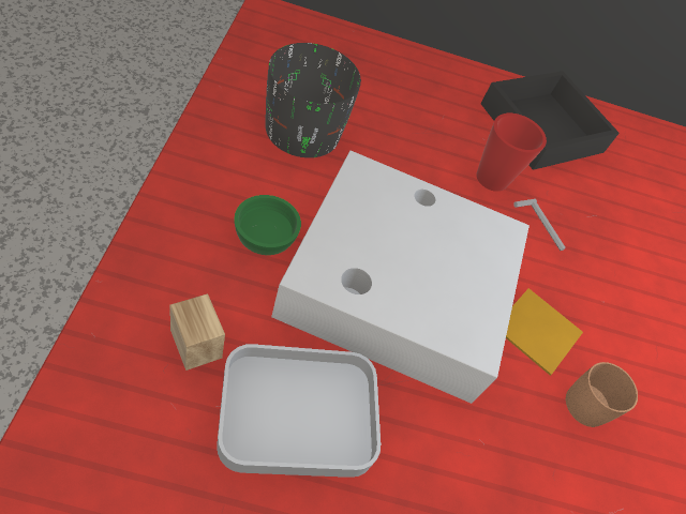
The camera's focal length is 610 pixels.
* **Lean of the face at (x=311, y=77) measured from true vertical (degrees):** 4
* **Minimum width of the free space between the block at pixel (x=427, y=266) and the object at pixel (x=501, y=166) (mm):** 85
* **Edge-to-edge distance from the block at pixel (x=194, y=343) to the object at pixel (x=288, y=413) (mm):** 8
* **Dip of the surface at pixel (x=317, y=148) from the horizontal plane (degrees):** 84
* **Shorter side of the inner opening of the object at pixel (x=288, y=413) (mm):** 101
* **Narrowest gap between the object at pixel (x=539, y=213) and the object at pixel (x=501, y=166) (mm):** 22
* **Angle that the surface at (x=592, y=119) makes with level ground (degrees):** 89
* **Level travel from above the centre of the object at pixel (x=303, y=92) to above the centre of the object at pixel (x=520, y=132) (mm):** 247
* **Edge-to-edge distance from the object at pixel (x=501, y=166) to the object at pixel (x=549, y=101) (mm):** 40
